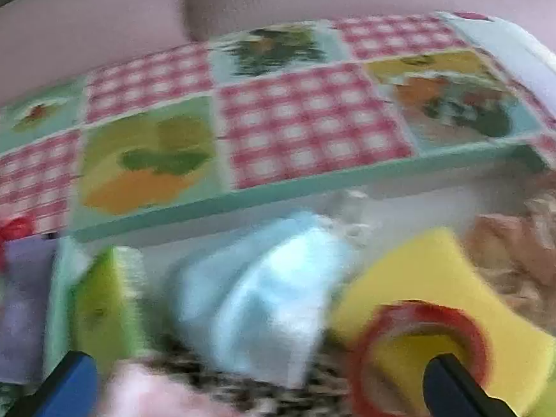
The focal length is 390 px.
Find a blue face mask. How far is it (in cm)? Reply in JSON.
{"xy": [263, 294], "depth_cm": 15.6}
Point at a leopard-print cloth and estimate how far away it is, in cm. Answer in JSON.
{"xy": [251, 390], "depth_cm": 15.4}
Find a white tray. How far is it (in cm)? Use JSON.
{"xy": [315, 186], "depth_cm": 21.0}
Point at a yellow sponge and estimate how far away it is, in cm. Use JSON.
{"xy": [442, 281], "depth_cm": 16.0}
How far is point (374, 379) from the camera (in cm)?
17.1
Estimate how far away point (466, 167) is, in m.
0.210
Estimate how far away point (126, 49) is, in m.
0.413
